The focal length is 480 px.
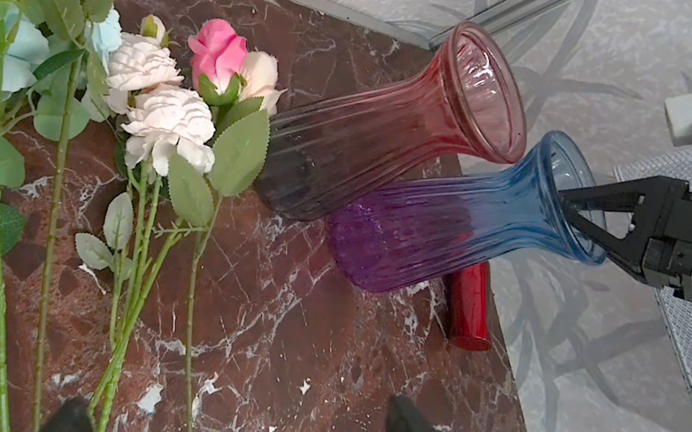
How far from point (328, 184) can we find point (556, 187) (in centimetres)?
19.1

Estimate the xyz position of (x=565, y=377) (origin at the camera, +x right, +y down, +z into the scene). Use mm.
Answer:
(298, 207, 815)

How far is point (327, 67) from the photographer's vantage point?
0.591 metres

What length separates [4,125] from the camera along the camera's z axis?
0.251 metres

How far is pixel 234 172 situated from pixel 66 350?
16.8 cm

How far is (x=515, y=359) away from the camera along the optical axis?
854 mm

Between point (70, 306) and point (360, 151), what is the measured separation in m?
0.243

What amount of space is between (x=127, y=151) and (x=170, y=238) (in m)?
0.071

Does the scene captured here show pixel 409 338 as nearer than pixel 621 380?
Yes

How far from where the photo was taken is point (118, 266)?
0.331 metres

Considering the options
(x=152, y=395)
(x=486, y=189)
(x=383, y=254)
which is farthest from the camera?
(x=383, y=254)

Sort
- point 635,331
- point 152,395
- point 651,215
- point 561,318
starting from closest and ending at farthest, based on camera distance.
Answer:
point 152,395 → point 651,215 → point 635,331 → point 561,318

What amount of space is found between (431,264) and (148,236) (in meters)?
0.271

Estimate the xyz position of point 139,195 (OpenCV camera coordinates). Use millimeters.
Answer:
(-161, -14, 353)

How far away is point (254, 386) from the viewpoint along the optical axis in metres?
0.420

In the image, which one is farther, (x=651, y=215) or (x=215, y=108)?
(x=651, y=215)

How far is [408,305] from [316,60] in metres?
0.294

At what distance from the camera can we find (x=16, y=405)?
275 millimetres

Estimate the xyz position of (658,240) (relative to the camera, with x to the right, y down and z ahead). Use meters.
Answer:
(0.214, 0.012, 0.407)

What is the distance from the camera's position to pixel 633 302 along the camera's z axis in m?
0.759

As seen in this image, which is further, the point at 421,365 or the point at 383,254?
the point at 421,365

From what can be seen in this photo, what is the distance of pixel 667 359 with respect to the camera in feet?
2.443

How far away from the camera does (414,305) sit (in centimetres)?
62.7
